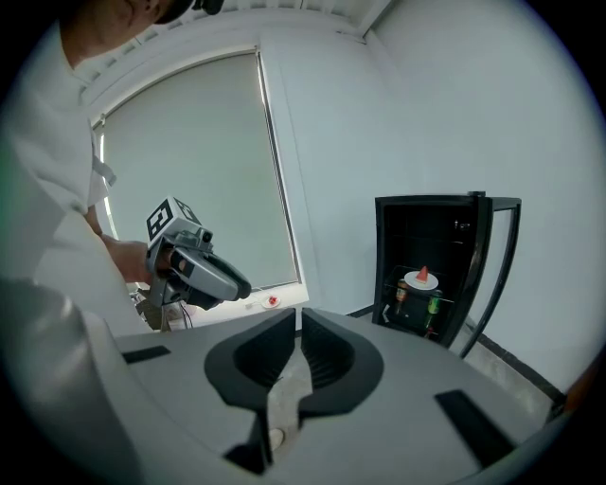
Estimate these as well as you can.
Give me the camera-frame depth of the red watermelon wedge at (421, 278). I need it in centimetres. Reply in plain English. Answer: Measured from the camera, the red watermelon wedge at (421, 278) is 53cm away.
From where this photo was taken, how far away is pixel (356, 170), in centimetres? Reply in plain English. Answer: The depth of pixel (356, 170) is 87cm.
